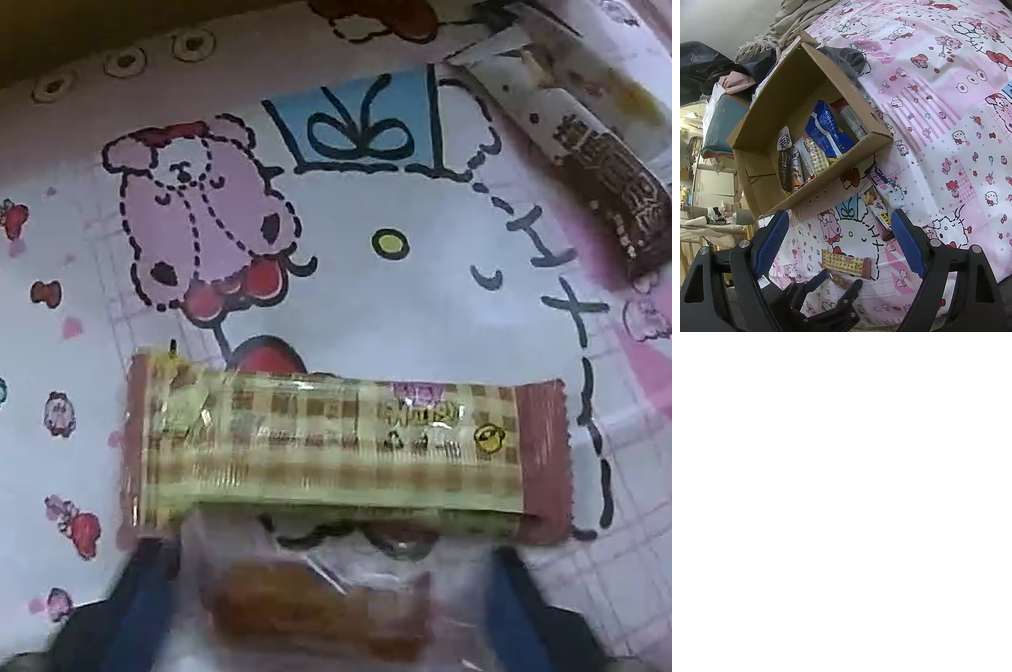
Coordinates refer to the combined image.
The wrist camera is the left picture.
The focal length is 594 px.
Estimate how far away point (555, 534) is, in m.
0.12
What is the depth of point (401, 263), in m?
0.14
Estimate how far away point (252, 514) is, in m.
0.12
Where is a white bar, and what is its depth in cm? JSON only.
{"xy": [610, 73], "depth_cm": 13.9}
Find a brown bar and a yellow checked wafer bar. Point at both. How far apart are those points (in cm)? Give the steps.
Brown bar: at (620, 189), depth ≈ 13.5 cm
Yellow checked wafer bar: at (346, 449), depth ≈ 11.6 cm
Gap in the image plane ≈ 9.8 cm
Depth gap = 13.5 − 11.6 = 1.9 cm
Total distance = √(gap in the image plane² + depth gap²) = √(9.8² + 1.9²) = 10.0 cm
